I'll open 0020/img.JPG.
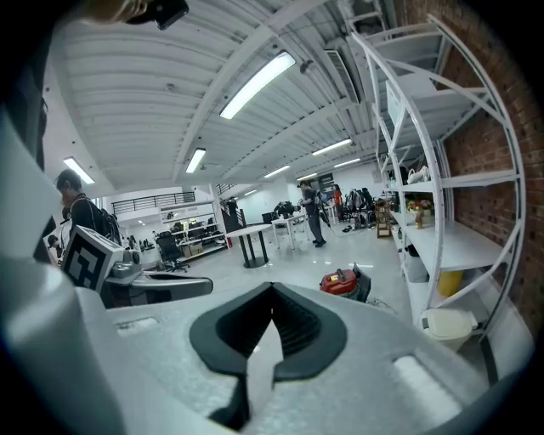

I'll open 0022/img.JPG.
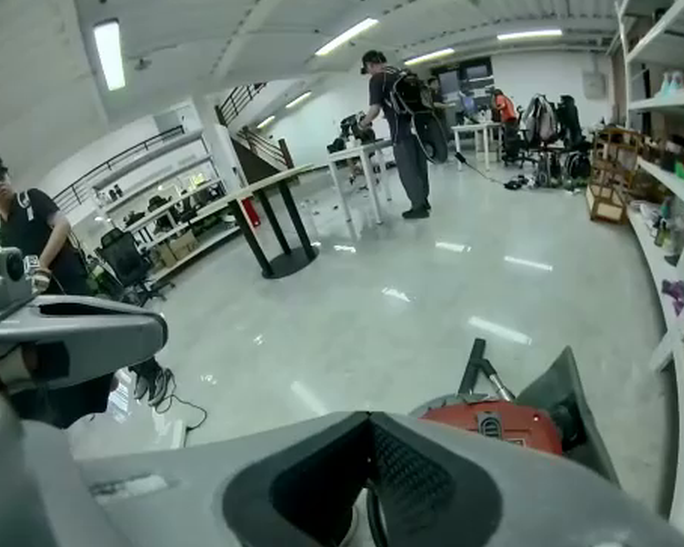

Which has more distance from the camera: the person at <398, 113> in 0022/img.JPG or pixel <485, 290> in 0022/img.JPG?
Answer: the person at <398, 113> in 0022/img.JPG
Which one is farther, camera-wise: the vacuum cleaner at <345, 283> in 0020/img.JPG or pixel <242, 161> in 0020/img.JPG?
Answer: pixel <242, 161> in 0020/img.JPG
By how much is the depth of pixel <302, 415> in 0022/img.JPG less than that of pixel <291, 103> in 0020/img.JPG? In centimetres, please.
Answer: 110 cm
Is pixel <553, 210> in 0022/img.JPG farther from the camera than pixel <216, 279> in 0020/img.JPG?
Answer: no
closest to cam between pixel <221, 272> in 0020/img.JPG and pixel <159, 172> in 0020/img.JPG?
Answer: pixel <221, 272> in 0020/img.JPG
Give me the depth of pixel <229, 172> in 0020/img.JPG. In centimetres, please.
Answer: around 459 cm
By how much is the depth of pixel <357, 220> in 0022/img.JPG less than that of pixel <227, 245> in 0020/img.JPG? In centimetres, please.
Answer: 193 cm
